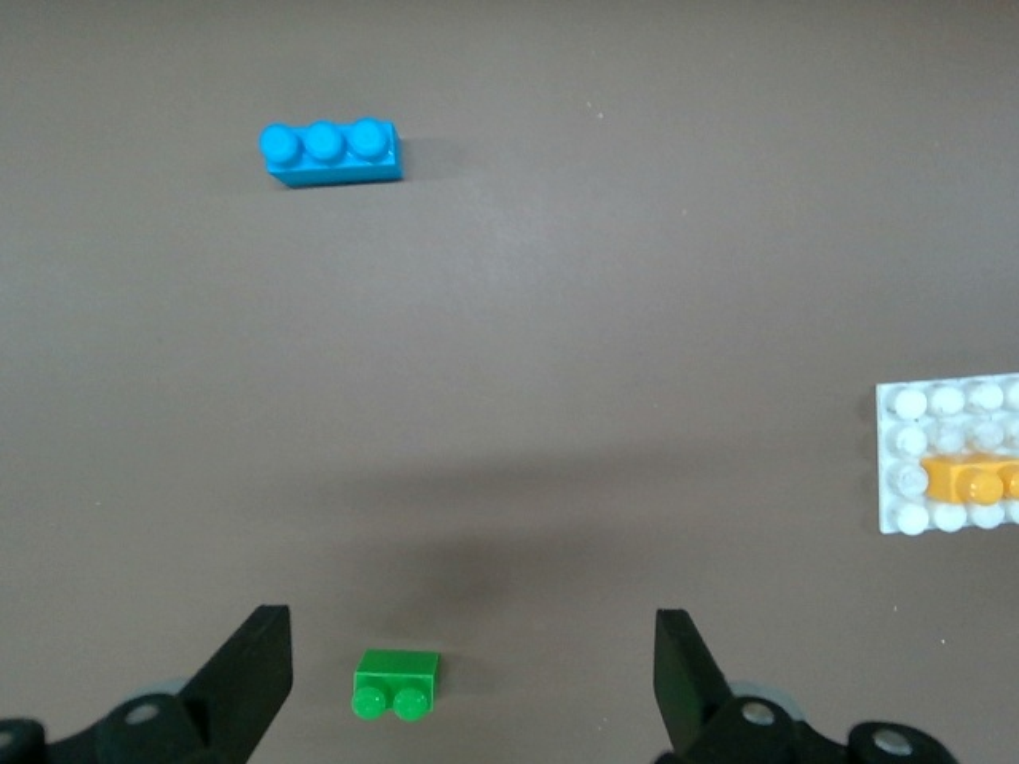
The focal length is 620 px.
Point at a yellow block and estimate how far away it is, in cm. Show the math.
Position in the image: (975, 478)
Opposite edges: (970, 454), (970, 502)
Size in the image = 502 - 454 = 48 px
Real size ≈ 3.9 cm
Depth = focal length · real size / size in the image = 620 · 3.9 / 48 = 50.4 cm
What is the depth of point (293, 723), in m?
0.523
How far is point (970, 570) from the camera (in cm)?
53.1
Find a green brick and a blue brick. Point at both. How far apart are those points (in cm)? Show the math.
Green brick: pixel (398, 680), depth ≈ 48.1 cm
Blue brick: pixel (324, 152), depth ≈ 43.6 cm
Gap in the image plane ≈ 39.9 cm
Depth gap = 48.1 - 43.6 = 4.5 cm
Straight-line distance = √(gap in the image plane² + depth gap²) = √(39.9² + 4.5²) = 40.2 cm
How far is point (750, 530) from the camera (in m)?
0.521
